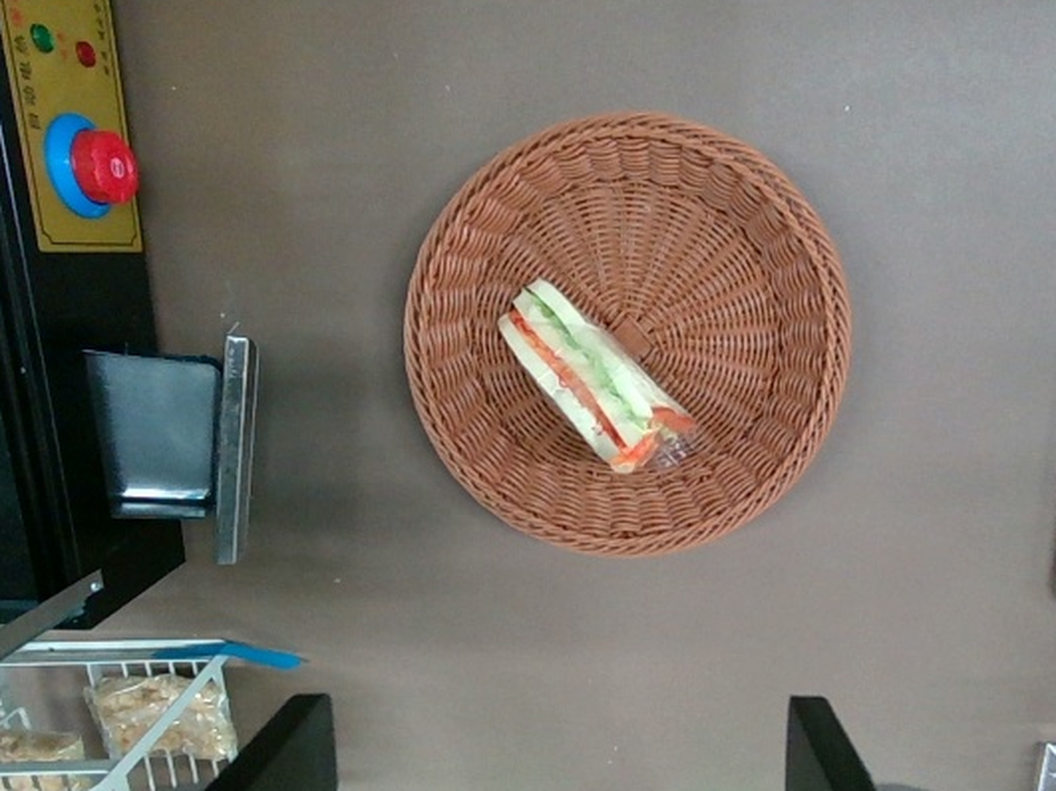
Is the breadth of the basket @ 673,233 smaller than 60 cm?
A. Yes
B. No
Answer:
A.
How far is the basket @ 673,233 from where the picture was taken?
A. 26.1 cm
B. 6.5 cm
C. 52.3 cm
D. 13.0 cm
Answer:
C.
